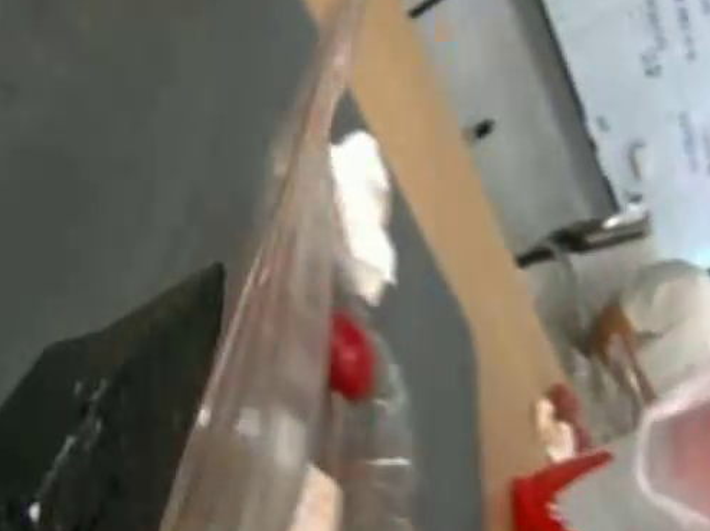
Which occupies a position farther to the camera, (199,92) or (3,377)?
(199,92)

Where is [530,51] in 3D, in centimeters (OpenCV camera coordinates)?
(77.1, -69.9, 300.0)

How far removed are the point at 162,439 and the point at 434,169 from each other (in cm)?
51.6

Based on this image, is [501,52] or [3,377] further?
[501,52]

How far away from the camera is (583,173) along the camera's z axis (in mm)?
3225

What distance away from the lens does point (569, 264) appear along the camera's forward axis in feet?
7.356

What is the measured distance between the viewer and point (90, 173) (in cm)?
22.9

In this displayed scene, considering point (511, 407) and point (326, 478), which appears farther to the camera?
point (511, 407)

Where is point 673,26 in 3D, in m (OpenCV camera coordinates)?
(1.270, -0.716, 2.682)

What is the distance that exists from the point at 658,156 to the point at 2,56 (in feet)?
10.120

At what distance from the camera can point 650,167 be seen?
9.690 ft

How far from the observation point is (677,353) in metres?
2.008

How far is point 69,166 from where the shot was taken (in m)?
0.223

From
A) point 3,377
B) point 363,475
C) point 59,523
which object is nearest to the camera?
point 59,523

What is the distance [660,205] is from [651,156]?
0.194 metres

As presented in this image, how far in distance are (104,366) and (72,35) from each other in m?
0.172

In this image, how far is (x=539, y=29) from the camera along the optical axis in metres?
2.950

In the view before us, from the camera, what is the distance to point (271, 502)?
0.239 metres

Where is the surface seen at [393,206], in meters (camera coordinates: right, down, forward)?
(0.028, -0.030, 0.478)

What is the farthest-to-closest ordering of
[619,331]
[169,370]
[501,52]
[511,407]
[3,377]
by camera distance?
[501,52] → [619,331] → [511,407] → [3,377] → [169,370]

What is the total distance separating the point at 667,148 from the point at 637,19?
473mm

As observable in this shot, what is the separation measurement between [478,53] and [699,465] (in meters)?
2.833

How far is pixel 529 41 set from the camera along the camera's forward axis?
9.779 ft
